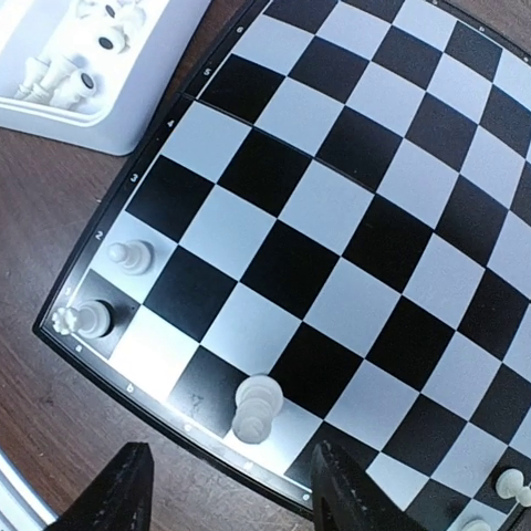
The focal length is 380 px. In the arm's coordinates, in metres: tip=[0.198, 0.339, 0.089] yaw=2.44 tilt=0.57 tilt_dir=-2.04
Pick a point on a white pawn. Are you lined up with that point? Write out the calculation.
White pawn: at (258, 397)
Going straight down, the gripper lands at: (241, 437)
Gap right in the picture ≈ 0.004 m
Gap up in the picture ≈ 0.008 m
Picture right, in the arm's axes = (cos(yaw), sin(yaw)) = (cos(2.44), sin(2.44)) = (-0.764, 0.645)
Picture up, in the arm's axes = (-sin(yaw), cos(yaw)) = (-0.645, -0.764)
Move = gap right × picture right + gap up × picture up = 0.004 × (-0.764, 0.645) + 0.008 × (-0.645, -0.764) = (-0.008, -0.004) m
Goal = tip + move = (0.198, 0.339) + (-0.008, -0.004) = (0.190, 0.335) m
Length of the move = √((-0.008)² + (-0.004)²) = 0.009 m
Lined up (within 0.02 m)? 0.009 < 0.02, so yes
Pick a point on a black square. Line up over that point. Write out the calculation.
Black square: at (290, 268)
Going straight down, the gripper lands at: (241, 437)
Gap right in the picture ≈ 0.017 m
Gap up in the picture ≈ 0.060 m
Picture right, in the arm's axes = (cos(yaw), sin(yaw)) = (cos(2.44), sin(2.44)) = (-0.764, 0.645)
Picture up, in the arm's axes = (-sin(yaw), cos(yaw)) = (-0.645, -0.764)
Move = gap right × picture right + gap up × picture up = 0.017 × (-0.764, 0.645) + 0.060 × (-0.645, -0.764) = (-0.052, -0.035) m
Goal = tip + move = (0.198, 0.339) + (-0.052, -0.035) = (0.146, 0.304) m
Length of the move = √((-0.052)² + (-0.035)²) = 0.063 m
Lined up before the move (within 0.02 m)? 0.063 ≥ 0.02, so no
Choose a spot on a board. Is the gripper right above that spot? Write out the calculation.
Board: at (349, 194)
Going straight down, the gripper lands at: (241, 437)
Gap right in the picture ≈ 0.045 m
Gap up in the picture ≈ 0.091 m
Picture right, in the arm's axes = (cos(yaw), sin(yaw)) = (cos(2.44), sin(2.44)) = (-0.764, 0.645)
Picture up, in the arm's axes = (-sin(yaw), cos(yaw)) = (-0.645, -0.764)
Move = gap right × picture right + gap up × picture up = 0.045 × (-0.764, 0.645) + 0.091 × (-0.645, -0.764) = (-0.093, -0.040) m
Goal = tip + move = (0.198, 0.339) + (-0.093, -0.040) = (0.105, 0.299) m
Length of the move = √((-0.093)² + (-0.040)²) = 0.101 m
Lined up (within 0.02 m)? 0.101 ≥ 0.02, so no
